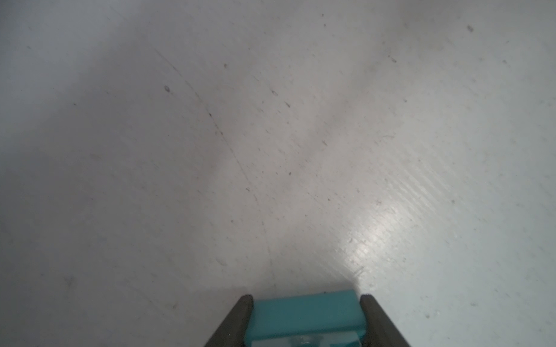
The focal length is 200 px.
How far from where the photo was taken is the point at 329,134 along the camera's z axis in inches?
3.70

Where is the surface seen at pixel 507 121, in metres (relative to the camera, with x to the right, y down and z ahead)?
(0.112, -0.024, 0.089)

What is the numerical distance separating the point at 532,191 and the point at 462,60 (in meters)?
0.07

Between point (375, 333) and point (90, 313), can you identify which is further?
point (90, 313)

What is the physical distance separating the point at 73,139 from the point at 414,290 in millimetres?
170

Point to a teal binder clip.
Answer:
(304, 318)

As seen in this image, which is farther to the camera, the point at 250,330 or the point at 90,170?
the point at 90,170

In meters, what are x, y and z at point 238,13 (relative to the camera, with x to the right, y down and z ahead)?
(-0.017, -0.068, 0.099)

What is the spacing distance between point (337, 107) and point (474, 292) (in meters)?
0.11

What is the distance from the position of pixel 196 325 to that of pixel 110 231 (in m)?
0.06

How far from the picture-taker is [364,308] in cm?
7.2

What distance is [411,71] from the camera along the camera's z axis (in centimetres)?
9.3

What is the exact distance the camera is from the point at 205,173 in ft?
0.32

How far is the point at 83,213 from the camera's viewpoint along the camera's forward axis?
0.10 meters

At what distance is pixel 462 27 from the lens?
9.2 cm

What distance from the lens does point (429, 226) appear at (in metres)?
0.09

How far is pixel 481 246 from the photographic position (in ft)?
0.29
